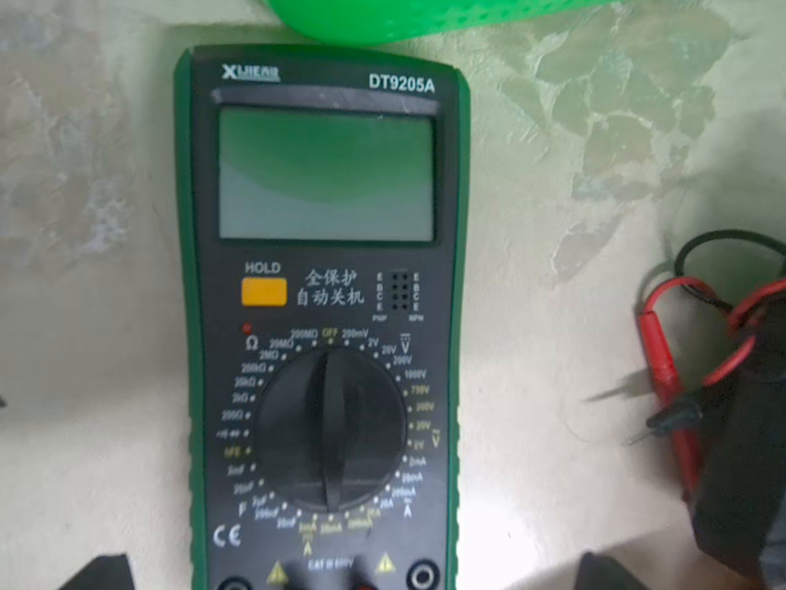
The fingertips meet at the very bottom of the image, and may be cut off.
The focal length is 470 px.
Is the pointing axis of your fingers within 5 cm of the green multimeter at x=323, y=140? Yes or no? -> no
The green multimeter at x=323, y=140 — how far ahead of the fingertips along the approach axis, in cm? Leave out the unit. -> 7.6
